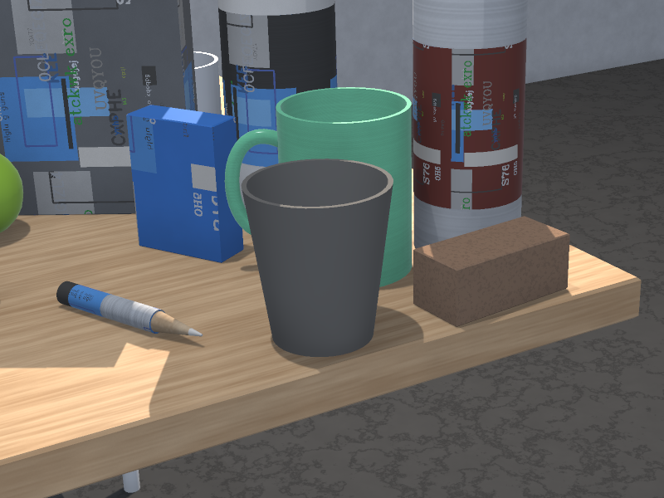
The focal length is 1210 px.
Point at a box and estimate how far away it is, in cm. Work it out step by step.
Pixel: (490, 270)
Opposite edges: (413, 294), (568, 247)
Size in pixels = √((568 - 413)² + (294 - 247)²) = 162 px
Real size ≈ 10.5 cm
Depth = focal length · real size / size in pixels = 1210 · 10.5 / 162 = 78.4 cm
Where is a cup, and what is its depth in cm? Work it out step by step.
Pixel: (319, 251)
Opposite edges: (317, 158), (317, 356)
Size in pixels = 356 - 158 = 198 px
Real size ≈ 12.2 cm
Depth = focal length · real size / size in pixels = 1210 · 12.2 / 198 = 74.6 cm
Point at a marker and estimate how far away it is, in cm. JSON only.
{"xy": [121, 310], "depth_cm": 75.5}
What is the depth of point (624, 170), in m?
3.625
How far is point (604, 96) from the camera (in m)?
4.396
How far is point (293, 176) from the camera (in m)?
0.743
